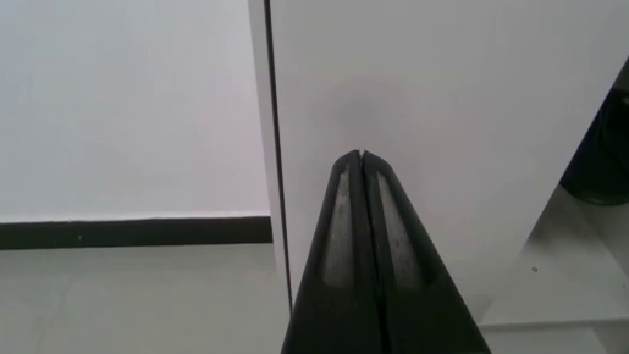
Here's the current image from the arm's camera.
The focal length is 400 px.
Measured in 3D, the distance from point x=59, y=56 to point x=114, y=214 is 27.1 cm.
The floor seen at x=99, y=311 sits 62.8 cm from the camera.
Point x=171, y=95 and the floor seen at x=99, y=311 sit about 36.2 cm from each other.
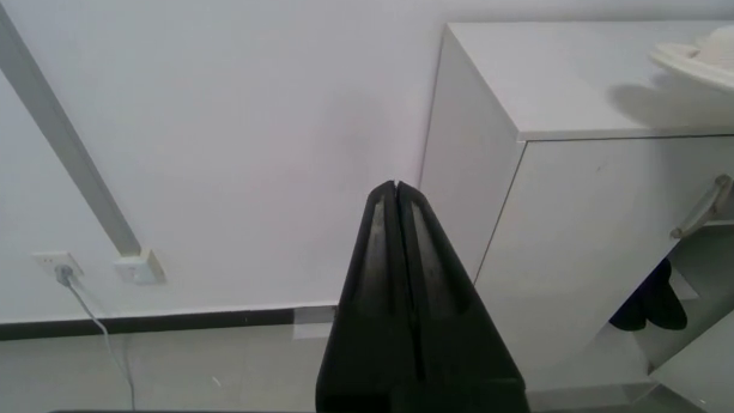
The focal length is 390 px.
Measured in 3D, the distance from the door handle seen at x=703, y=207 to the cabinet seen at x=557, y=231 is 14.6 cm.
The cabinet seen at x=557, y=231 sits 37.8 cm from the camera.
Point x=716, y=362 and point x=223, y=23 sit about 91.7 cm from each other.
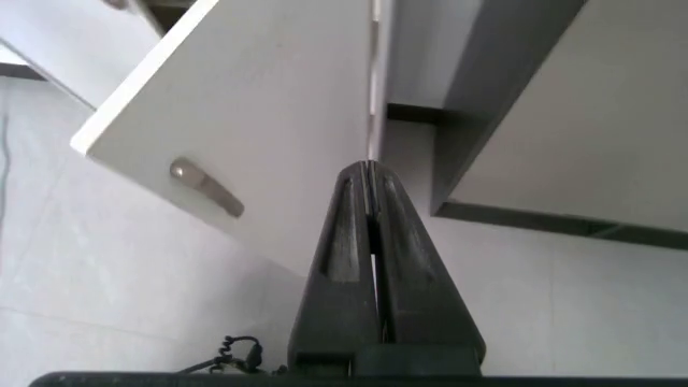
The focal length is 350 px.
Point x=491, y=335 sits 96.8 cm from the camera.
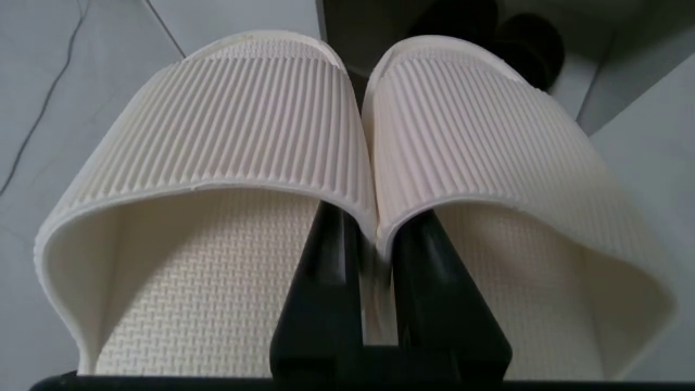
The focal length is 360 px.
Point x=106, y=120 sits 89.3 cm from the camera.
